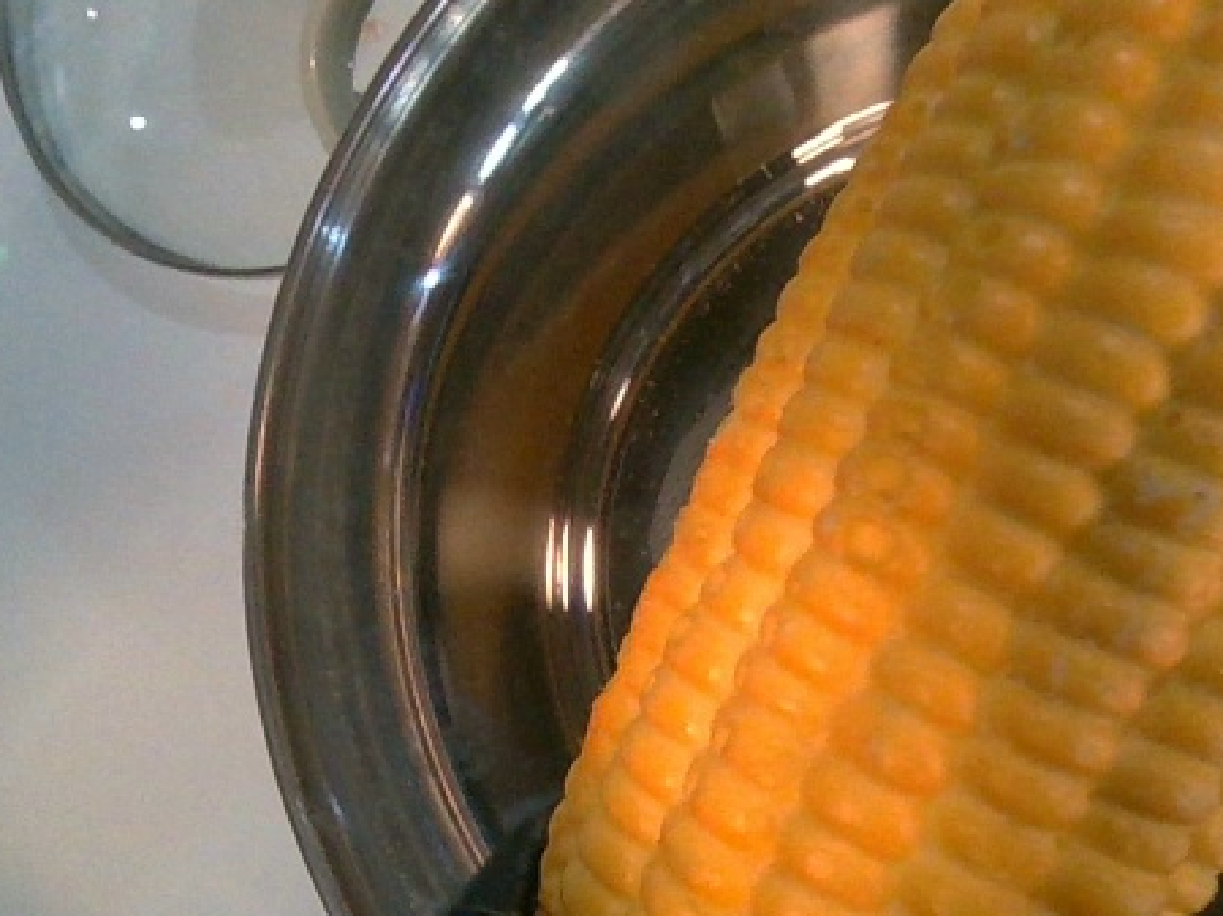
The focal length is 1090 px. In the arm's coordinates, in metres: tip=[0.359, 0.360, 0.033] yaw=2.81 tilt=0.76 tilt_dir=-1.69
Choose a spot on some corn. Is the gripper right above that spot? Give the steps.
Corn: at (1161, 313)
Where the gripper would land: (784, 861)
Offset right in the image ≈ 0.027 m
Offset up in the image ≈ 0.033 m
Image right, in the arm's axes = (cos(yaw), sin(yaw)) = (cos(2.81), sin(2.81)) = (-0.946, 0.326)
Image up, in the arm's axes = (-sin(yaw), cos(yaw)) = (-0.326, -0.946)
Move = offset right × image right + offset up × image up = 0.027 × (-0.946, 0.326) + 0.033 × (-0.326, -0.946) = (-0.036, -0.022) m
Goal = tip + move = (0.359, 0.360) + (-0.036, -0.022) = (0.323, 0.338) m
Length of the move = √((-0.036)² + (-0.022)²) = 0.042 m
Lined up (within 0.02 m)? 0.042 ≥ 0.02, so no
